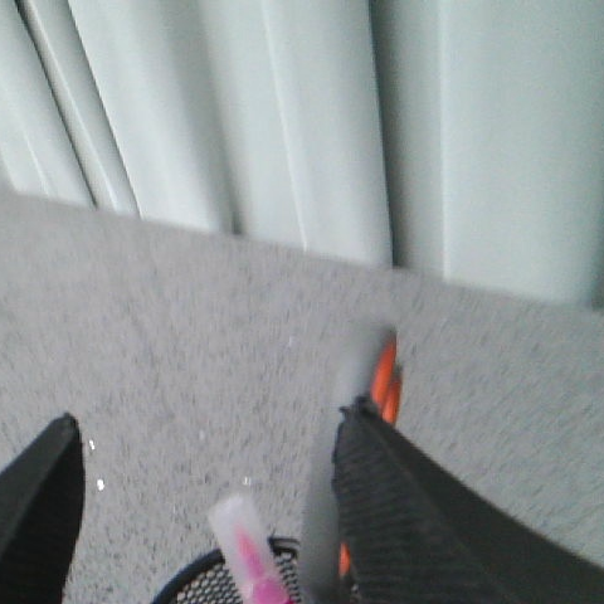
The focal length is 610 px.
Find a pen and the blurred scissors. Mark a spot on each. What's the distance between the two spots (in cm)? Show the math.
Pen: at (242, 534), depth ≈ 20.4 cm
Blurred scissors: at (385, 378), depth ≈ 16.4 cm
Gap across the image ≈ 6.8 cm
Depth gap = 20.4 - 16.4 = 4.0 cm
Total distance = sqrt(gap across the image^2 + depth gap^2) = sqrt(6.8^2 + 4.0^2) = 7.9 cm
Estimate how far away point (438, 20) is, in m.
0.36
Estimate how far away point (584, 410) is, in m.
0.34
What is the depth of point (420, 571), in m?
0.07
